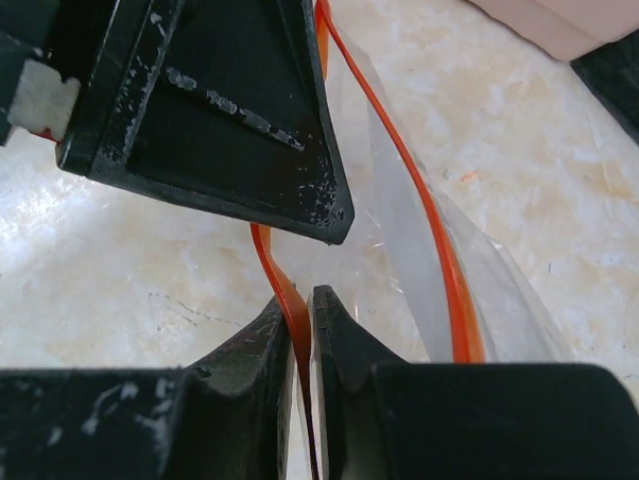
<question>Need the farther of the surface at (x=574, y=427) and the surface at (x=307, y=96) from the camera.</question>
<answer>The surface at (x=307, y=96).</answer>
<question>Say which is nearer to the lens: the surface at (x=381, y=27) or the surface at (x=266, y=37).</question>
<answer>The surface at (x=266, y=37).</answer>
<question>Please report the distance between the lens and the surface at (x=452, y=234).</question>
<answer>~29.7 cm.</answer>
